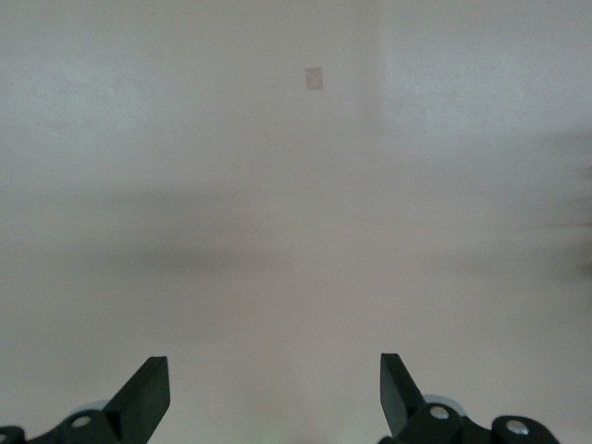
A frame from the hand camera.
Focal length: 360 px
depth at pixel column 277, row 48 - 50.2 centimeters
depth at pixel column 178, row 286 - 58.7 centimeters
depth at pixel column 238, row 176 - 54.4 centimeters
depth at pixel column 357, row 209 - 55.2 centimeters
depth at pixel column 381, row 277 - 57.6 centimeters
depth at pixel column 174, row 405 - 64.0 centimeters
